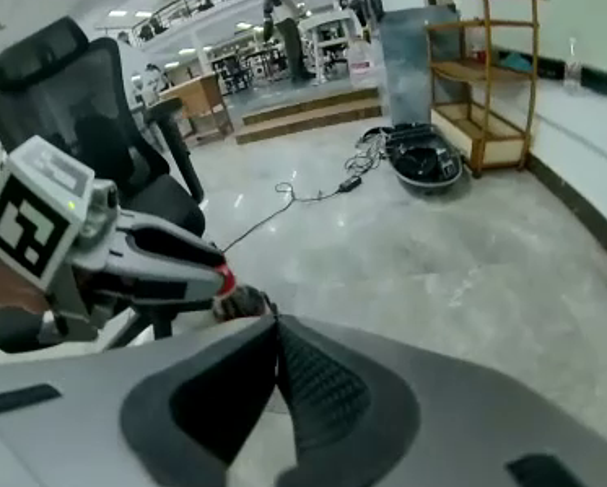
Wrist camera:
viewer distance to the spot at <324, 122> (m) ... 2.156
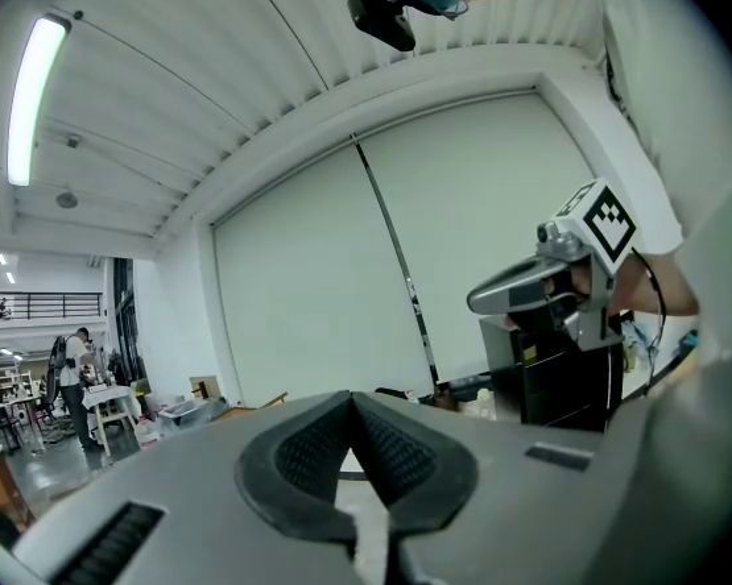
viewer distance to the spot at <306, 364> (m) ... 1.531
